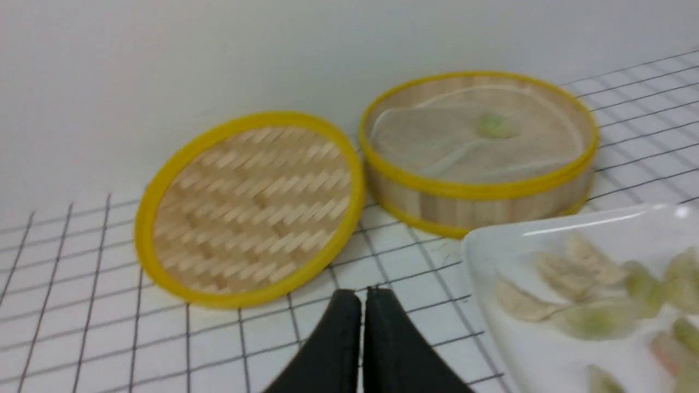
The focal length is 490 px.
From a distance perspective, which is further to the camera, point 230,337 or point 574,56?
point 574,56

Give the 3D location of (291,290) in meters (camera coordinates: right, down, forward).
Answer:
(-0.051, 0.074, 0.417)

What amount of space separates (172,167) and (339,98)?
0.215 meters

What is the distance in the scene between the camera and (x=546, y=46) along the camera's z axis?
0.676 metres

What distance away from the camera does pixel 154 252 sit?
473mm

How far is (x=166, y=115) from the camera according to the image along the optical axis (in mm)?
543

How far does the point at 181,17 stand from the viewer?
1.582 ft

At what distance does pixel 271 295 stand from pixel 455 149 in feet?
0.796

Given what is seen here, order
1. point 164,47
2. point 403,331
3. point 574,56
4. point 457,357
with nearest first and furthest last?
point 403,331 → point 457,357 → point 164,47 → point 574,56

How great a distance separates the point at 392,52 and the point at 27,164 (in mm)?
425

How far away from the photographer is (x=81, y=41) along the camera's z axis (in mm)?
469

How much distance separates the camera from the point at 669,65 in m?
0.760

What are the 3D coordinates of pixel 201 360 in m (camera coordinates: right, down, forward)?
(-0.119, 0.125, 0.392)

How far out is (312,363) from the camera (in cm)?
8.2

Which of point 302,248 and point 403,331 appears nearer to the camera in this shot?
point 403,331

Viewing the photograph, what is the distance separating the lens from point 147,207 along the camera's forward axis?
50.4 centimetres

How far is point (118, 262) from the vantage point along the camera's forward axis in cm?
48.8

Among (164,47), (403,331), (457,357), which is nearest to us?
(403,331)

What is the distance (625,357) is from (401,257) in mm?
193

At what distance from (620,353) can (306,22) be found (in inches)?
16.83

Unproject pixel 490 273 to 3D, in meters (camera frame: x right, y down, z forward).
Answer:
(0.121, 0.061, 0.430)

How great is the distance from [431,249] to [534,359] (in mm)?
133

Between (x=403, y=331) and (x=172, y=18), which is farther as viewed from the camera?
(x=172, y=18)
